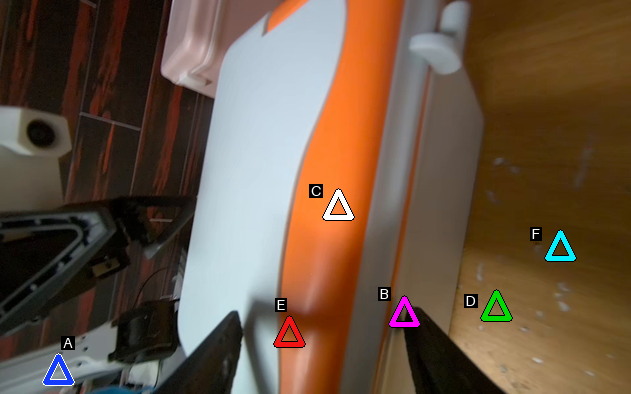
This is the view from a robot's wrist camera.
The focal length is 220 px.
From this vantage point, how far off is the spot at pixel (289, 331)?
Somewhere near 7.9 centimetres.
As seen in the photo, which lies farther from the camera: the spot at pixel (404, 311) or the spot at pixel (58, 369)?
The spot at pixel (58, 369) is deeper.
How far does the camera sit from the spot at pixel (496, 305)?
Close to 15.5 centimetres.
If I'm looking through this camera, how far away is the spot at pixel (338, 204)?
7.3 centimetres, roughly.
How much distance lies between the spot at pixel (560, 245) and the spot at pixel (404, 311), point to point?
About 12.2 centimetres apart.
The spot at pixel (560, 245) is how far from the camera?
I'd say 13.7 centimetres.
